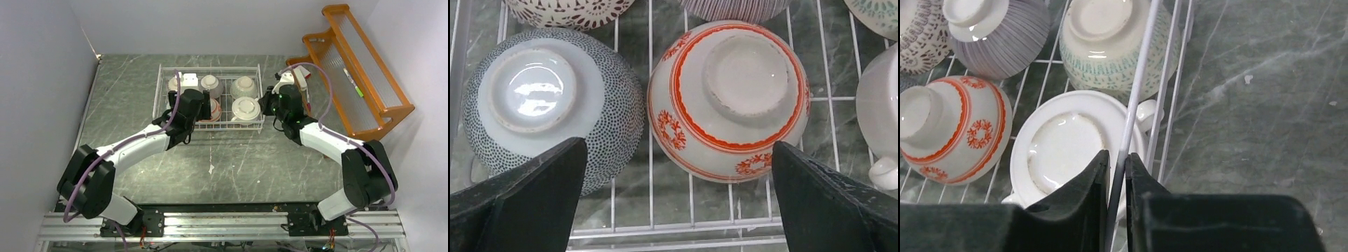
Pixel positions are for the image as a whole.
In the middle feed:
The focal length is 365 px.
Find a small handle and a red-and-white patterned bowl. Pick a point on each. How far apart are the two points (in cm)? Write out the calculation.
Small handle: at (894, 173), depth ≈ 22.5 cm
Red-and-white patterned bowl: at (729, 97), depth ≈ 19.8 cm
Gap across the image ≈ 11.7 cm
Depth gap = 22.5 - 19.8 = 2.7 cm
Distance = √(gap across the image² + depth gap²) = √(11.7² + 2.7²) = 12.0 cm
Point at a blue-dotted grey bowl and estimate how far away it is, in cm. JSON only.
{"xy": [552, 102], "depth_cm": 19.3}
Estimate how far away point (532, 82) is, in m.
0.20
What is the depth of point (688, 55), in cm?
22.1
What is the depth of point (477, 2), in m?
0.31
